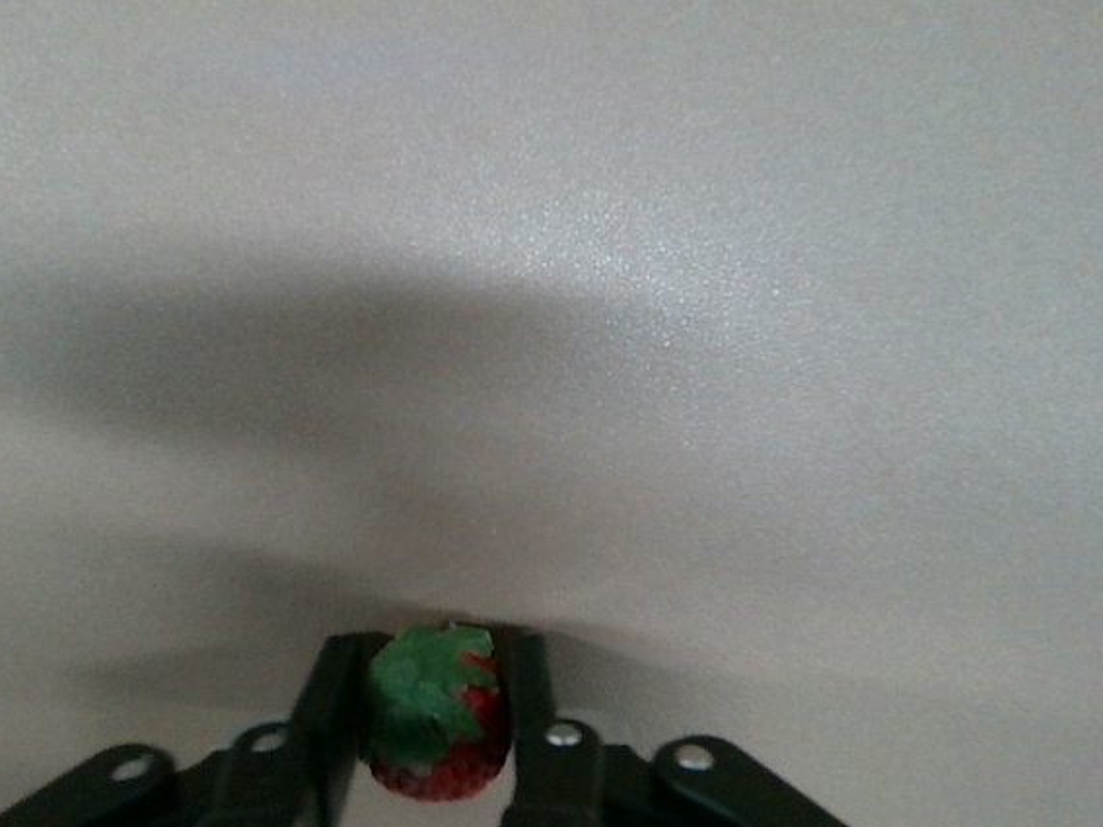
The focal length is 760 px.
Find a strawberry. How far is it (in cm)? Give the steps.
Position in the image: (438, 732)
Endpoints: (438, 627), (438, 800)
Size in pixels = 800 − 627 = 173 px
Real size ≈ 3.0 cm
Distance = focal length × real size ÷ size in pixels = 760 × 3.0 ÷ 173 = 13.2 cm
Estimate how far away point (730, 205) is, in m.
0.145
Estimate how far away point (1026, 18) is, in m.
0.140
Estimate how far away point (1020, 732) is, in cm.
15.9
